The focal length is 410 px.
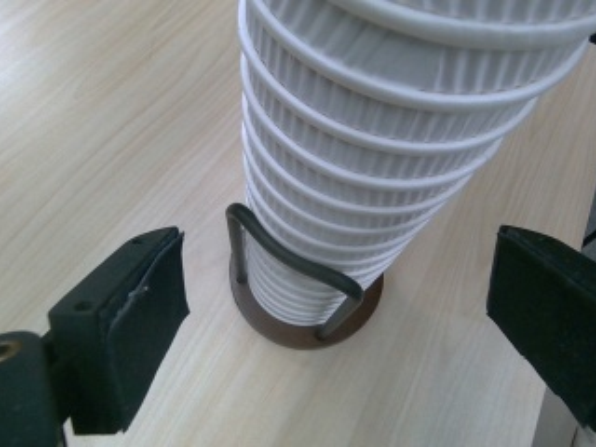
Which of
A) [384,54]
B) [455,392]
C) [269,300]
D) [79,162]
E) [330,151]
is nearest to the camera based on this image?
[384,54]

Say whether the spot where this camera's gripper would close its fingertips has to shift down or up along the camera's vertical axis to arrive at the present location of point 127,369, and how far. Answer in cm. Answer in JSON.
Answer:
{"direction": "down", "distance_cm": 1.9}

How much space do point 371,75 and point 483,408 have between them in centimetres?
27.5

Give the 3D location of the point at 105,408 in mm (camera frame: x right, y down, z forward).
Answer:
(-34, 32, 70)

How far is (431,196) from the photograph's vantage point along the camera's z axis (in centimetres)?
11.6

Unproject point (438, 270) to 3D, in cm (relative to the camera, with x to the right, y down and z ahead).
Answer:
(10.7, 3.6, 30.6)

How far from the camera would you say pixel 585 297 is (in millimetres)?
61

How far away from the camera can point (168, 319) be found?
0.090 metres

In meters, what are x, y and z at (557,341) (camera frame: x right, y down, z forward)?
(0.043, 0.020, 0.066)

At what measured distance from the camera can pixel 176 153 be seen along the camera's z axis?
31.9 cm

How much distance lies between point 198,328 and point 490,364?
8.00 inches

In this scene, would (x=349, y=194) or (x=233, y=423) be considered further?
(x=233, y=423)

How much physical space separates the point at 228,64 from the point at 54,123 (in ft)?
0.498

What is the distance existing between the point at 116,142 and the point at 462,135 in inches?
11.43

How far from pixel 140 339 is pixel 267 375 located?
0.196 metres

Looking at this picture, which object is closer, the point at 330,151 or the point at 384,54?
the point at 384,54

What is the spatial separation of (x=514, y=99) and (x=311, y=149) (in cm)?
4.3

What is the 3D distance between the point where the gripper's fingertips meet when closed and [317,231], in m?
0.023

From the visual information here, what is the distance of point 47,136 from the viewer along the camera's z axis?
1.013ft

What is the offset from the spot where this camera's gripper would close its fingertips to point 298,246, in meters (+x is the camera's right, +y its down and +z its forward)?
(-0.009, 0.001, 0.038)

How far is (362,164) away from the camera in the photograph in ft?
0.286

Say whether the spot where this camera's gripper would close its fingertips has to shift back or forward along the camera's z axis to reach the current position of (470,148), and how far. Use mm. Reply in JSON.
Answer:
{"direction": "back", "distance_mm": 19}

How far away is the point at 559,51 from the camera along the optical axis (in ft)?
0.251

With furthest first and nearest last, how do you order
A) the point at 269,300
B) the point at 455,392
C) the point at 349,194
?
1. the point at 455,392
2. the point at 269,300
3. the point at 349,194

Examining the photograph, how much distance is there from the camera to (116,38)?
0.361 meters

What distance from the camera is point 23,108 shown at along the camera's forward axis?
1.037 ft

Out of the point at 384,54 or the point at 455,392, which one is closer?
the point at 384,54
